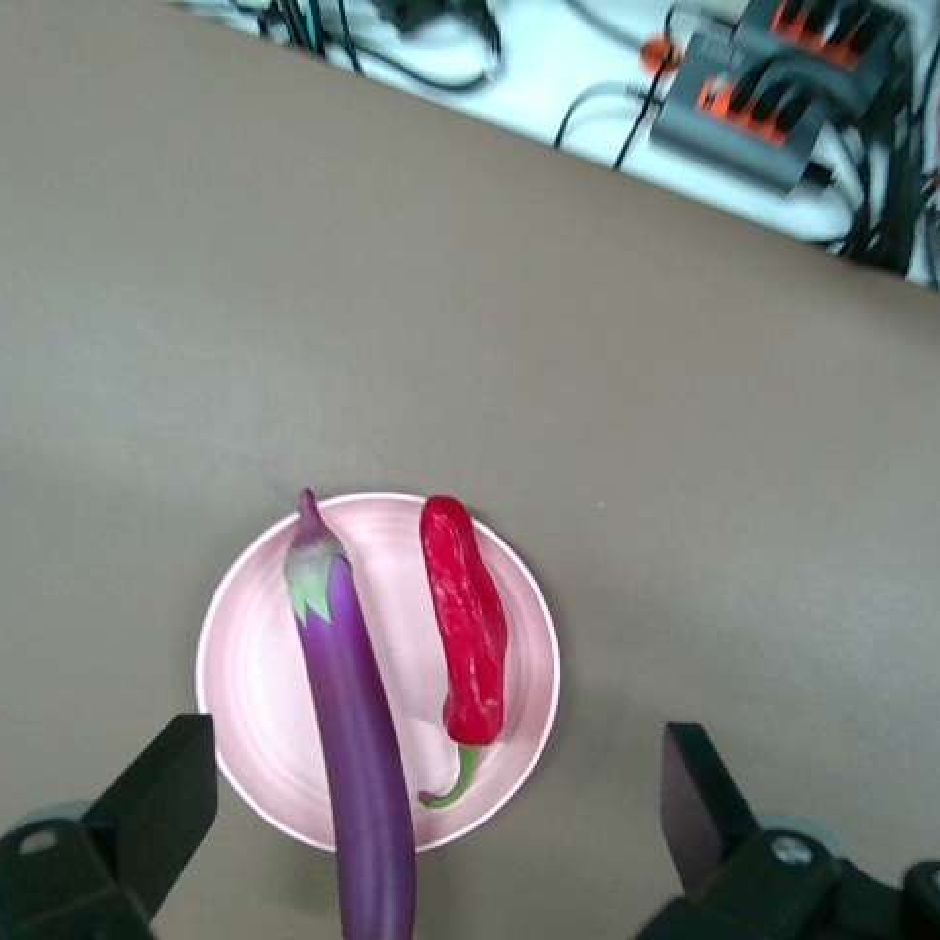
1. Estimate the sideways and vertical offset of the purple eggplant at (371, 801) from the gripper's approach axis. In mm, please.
left 49mm / down 119mm
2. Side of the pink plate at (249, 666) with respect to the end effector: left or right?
left
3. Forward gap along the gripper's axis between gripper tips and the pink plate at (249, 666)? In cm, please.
26.0cm
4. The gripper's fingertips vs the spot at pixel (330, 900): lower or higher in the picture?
higher
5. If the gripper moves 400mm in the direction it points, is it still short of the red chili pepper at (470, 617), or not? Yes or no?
no
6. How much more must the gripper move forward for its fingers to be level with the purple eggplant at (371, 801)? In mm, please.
206mm
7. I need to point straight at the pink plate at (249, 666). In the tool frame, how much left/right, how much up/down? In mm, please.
left 125mm / down 68mm
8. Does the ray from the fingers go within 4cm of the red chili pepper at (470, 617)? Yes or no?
yes
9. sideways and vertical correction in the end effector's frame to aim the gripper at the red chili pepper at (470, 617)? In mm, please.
right 1mm / down 29mm
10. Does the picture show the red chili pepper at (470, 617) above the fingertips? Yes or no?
yes
